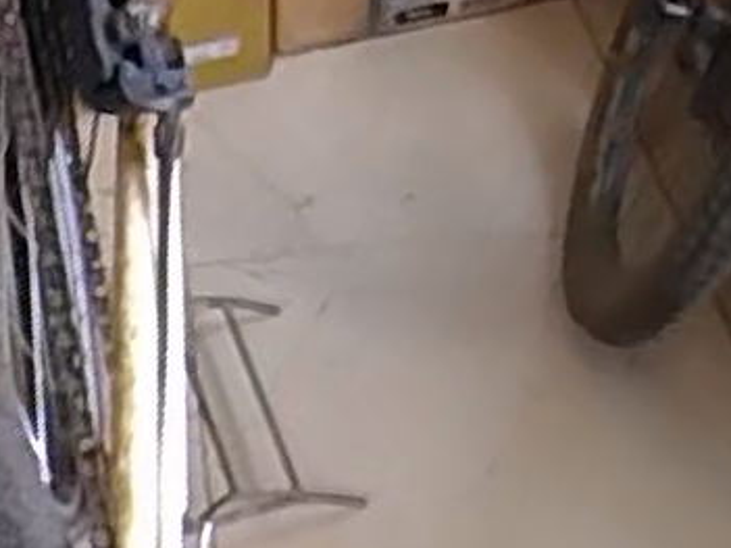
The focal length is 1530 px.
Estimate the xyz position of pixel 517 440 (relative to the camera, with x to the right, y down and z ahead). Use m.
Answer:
(0.149, 0.162, 1.511)

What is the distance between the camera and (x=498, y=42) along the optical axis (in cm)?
204.9

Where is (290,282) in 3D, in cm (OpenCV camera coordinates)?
(-8.7, 0.9, 178.8)

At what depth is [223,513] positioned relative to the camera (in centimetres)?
146.6

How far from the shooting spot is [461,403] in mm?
1543

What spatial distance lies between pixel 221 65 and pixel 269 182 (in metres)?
0.17

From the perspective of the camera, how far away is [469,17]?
2043mm

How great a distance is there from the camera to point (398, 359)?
1.59 meters

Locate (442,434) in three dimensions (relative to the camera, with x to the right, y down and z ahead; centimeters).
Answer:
(7.6, 15.7, 152.3)

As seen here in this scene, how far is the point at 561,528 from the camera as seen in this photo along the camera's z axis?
1464 mm

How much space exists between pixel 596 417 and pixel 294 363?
0.31 metres

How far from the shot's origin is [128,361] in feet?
1.82

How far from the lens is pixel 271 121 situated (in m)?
1.89

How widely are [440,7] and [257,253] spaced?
0.47 m

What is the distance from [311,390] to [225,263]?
0.21 m

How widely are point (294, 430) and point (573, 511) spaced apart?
284mm

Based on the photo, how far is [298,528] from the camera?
146.5 cm
